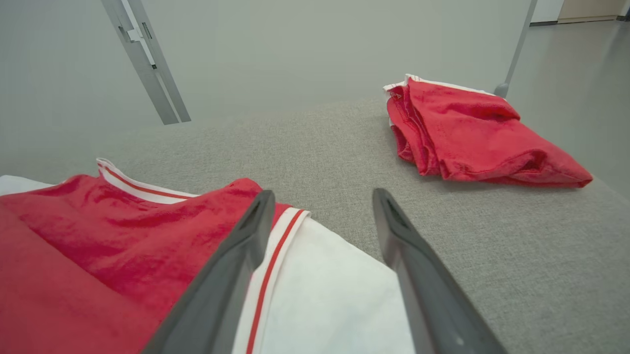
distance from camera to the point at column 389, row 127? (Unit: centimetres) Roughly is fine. 32 centimeters.
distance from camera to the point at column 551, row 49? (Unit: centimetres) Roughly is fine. 218 centimeters.
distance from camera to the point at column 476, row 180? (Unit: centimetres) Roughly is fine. 23 centimeters.
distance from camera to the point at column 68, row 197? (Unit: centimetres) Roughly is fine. 23 centimeters.
